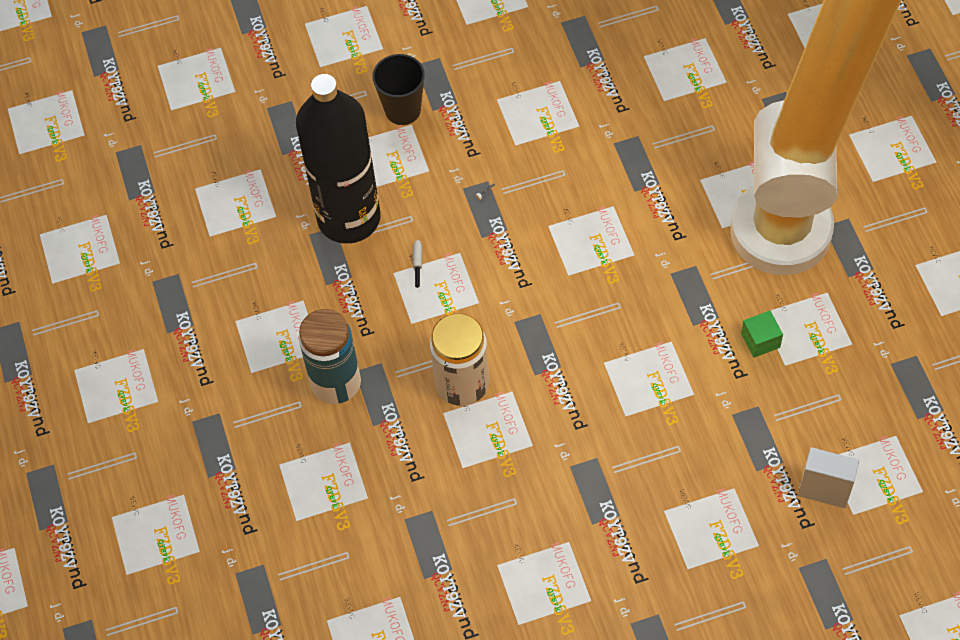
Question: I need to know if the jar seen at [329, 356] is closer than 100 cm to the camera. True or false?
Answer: False

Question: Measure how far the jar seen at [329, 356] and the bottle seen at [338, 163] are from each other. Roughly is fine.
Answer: The segment joining the jar seen at [329, 356] and the bottle seen at [338, 163] has a length of 25 cm.

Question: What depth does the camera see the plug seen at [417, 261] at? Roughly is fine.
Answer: The plug seen at [417, 261] sits 256 cm from the camera.

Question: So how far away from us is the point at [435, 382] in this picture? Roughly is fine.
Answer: In camera coordinates, the point at [435, 382] has a depth of 246 cm.

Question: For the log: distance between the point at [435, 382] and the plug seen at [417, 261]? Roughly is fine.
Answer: The real-world distance between the point at [435, 382] and the plug seen at [417, 261] is approximately 19 cm.

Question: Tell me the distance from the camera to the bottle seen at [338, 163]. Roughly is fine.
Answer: From where the picture was taken, the bottle seen at [338, 163] is about 242 cm away.

